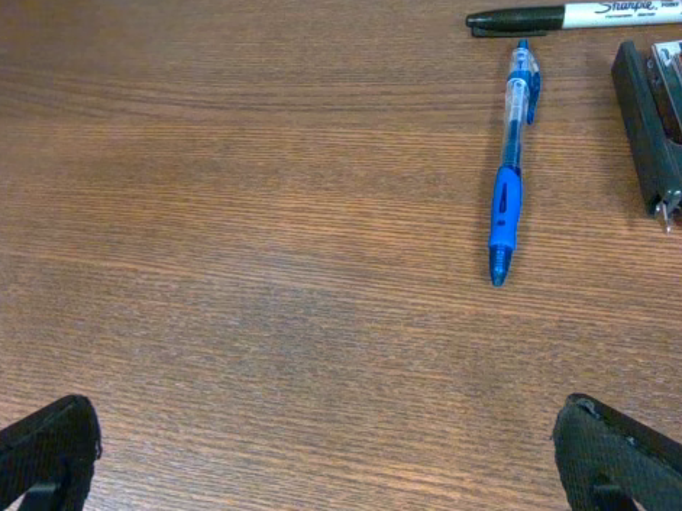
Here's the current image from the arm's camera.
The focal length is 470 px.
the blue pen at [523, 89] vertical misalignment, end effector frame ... Up: 43 millimetres.
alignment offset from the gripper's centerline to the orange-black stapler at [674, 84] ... Right: 151 millimetres and up: 48 millimetres.
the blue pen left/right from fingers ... Right: 95 millimetres.
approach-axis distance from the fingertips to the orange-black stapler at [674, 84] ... 147 millimetres.
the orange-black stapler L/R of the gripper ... Right.
